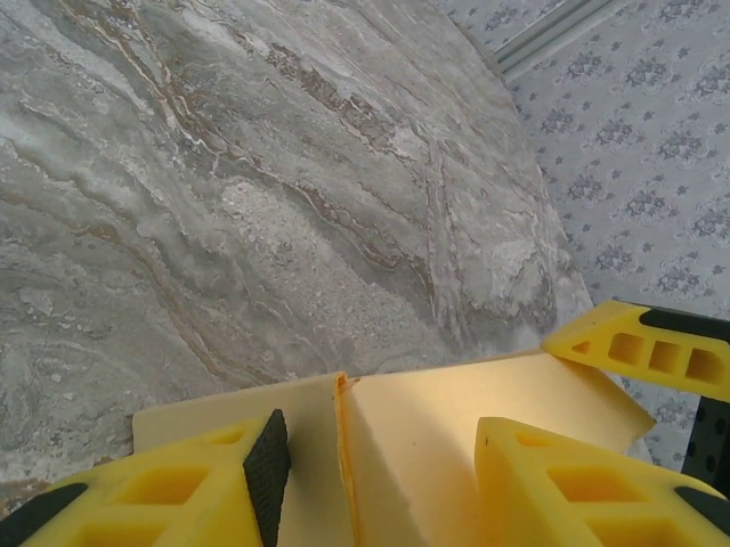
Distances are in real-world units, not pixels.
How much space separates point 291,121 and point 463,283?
0.597ft

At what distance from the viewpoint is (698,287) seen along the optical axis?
1.934 feet

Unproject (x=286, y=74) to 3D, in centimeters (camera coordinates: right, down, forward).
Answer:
(-5.3, -12.7, 28.3)

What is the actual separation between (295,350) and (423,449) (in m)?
0.131

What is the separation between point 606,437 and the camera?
0.149 metres

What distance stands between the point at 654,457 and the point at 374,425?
0.720 metres

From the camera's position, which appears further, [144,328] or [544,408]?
[144,328]

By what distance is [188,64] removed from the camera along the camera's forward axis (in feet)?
0.738

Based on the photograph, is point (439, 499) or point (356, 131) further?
point (356, 131)

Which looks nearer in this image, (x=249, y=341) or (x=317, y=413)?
(x=317, y=413)

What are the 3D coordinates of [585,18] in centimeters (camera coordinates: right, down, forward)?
(31.8, -37.8, 65.5)

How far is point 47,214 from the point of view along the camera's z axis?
154mm

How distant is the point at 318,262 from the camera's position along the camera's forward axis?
0.246 m

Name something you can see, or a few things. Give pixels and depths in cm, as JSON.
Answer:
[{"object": "card", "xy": [456, 423], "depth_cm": 10.5}]

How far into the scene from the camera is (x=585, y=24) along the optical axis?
0.660 meters

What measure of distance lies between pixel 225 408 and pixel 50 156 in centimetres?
12.0

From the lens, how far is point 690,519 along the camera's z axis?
5.5 cm

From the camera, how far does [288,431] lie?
10.0 cm
